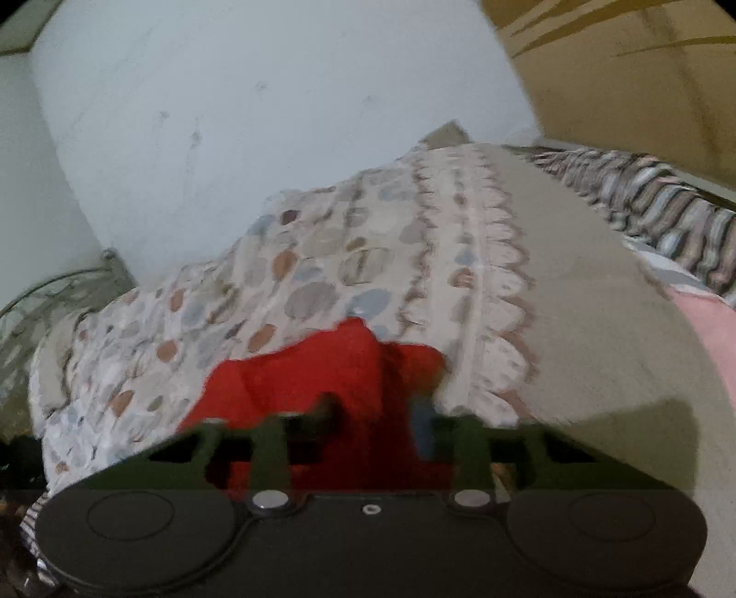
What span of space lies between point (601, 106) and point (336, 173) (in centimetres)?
106.1

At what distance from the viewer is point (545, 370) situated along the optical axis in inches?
7.36

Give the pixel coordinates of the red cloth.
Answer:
[295, 382]

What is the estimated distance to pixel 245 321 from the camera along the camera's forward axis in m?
0.511

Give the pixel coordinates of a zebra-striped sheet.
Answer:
[667, 203]

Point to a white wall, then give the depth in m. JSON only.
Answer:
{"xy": [230, 115], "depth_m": 1.246}

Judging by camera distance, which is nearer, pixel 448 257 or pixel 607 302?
pixel 607 302

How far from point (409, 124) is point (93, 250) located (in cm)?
189.1

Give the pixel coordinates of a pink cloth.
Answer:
(709, 331)

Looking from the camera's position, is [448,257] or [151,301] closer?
[448,257]

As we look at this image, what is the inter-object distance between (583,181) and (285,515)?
0.591 meters

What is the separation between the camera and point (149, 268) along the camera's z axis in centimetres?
168.6

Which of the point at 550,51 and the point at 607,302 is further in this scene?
the point at 550,51

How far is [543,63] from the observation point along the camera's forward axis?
2.602ft

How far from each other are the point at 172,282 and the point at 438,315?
2.287 feet

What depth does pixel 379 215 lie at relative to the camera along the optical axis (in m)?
0.548

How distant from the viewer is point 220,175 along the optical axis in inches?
54.97

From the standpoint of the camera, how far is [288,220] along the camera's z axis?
0.664m

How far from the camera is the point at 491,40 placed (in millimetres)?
987

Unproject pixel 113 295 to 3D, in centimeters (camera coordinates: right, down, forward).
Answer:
(-151.4, -13.2, 159.0)

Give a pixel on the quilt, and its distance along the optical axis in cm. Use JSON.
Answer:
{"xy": [322, 276], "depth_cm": 49.3}

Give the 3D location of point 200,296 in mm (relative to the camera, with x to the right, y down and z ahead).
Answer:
(-349, -42, 637)
